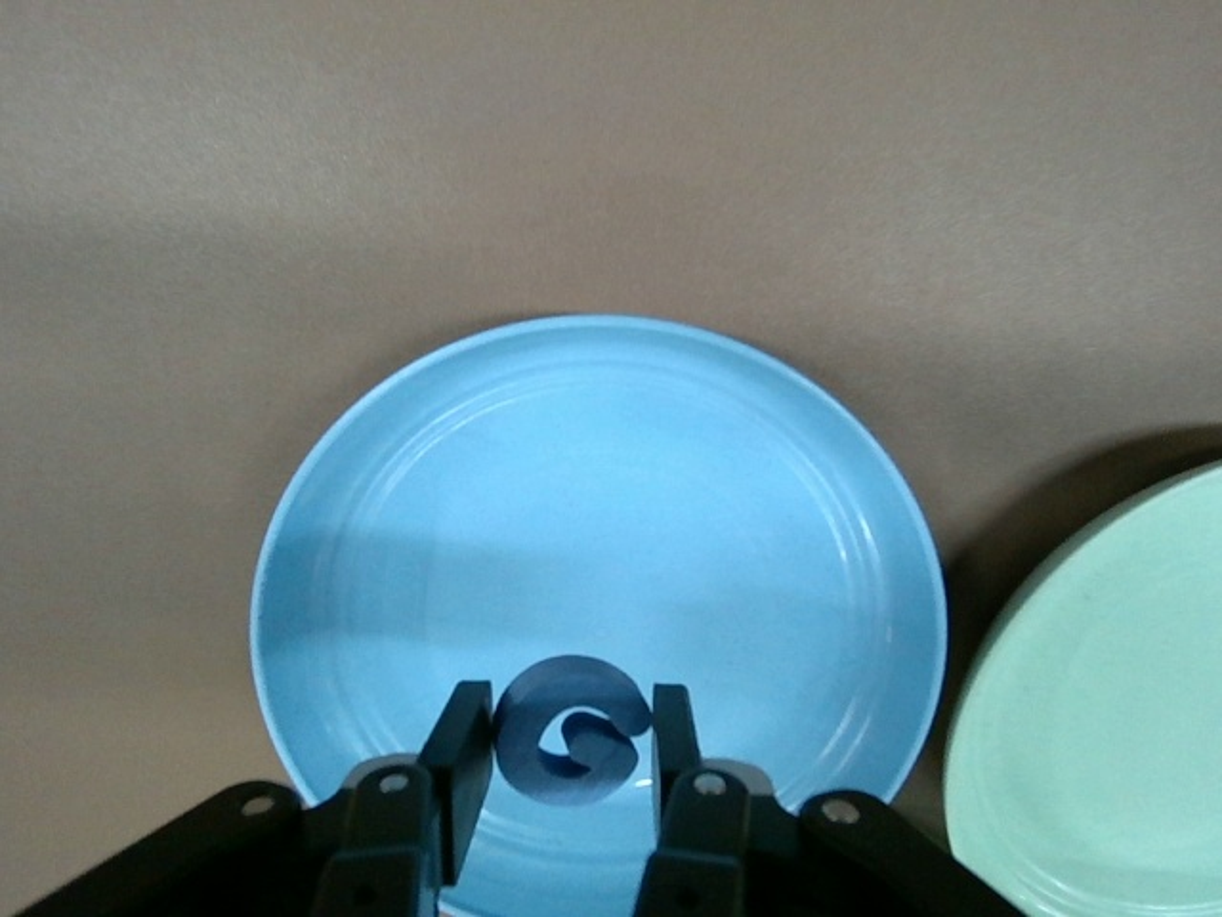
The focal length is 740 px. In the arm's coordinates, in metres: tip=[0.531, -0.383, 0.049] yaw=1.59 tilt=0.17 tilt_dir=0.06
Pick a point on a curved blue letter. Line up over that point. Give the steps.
Curved blue letter: at (566, 759)
Where the gripper would land: (570, 746)
Error right in the image ≈ -0.001 m
Error up in the image ≈ 0.003 m
Image right, in the arm's axes = (cos(yaw), sin(yaw)) = (cos(1.59), sin(1.59)) = (-0.019, 1.000)
Image up, in the arm's axes = (-sin(yaw), cos(yaw)) = (-1.000, -0.019)
Move = error right × image right + error up × image up = -0.001 × (-0.019, 1.000) + 0.003 × (-1.000, -0.019) = (-0.003, -0.001) m
Target = tip + move = (0.531, -0.383) + (-0.003, -0.001) = (0.528, -0.384) m
Length of the move = √((-0.003)² + (-0.001)²) = 0.003 m
Already lined up (within 0.02 m)? 0.003 < 0.02, so yes
